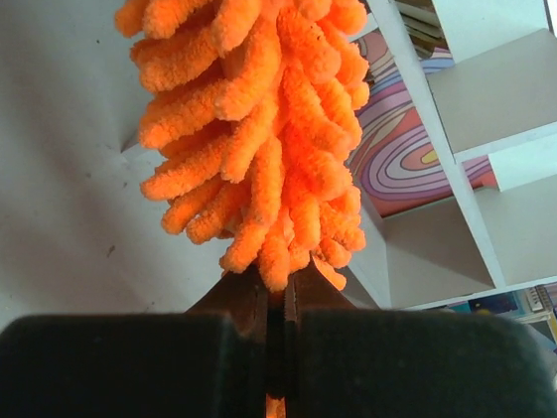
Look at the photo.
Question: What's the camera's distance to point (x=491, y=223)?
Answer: About 18.3 in

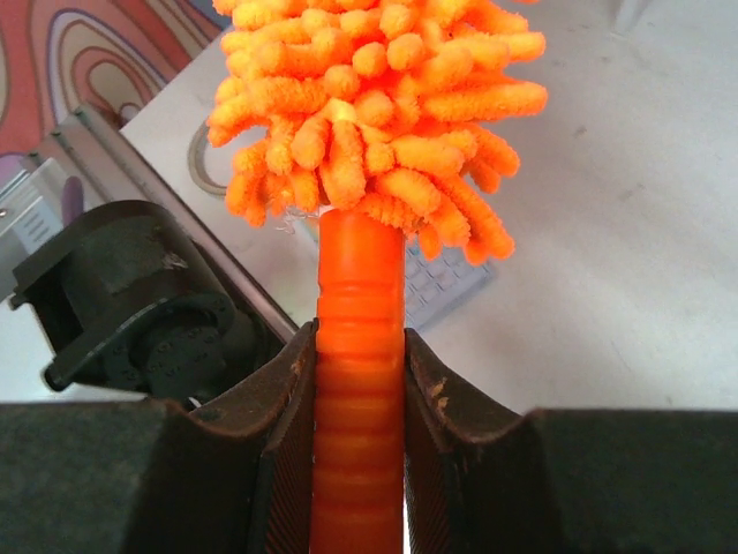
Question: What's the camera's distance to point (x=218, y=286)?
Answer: About 8.4 in

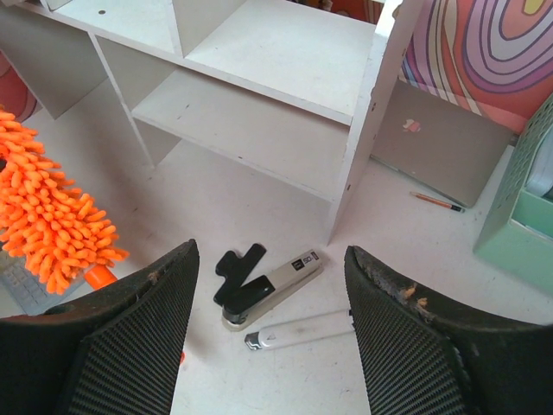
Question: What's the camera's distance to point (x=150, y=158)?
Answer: About 22.3 in

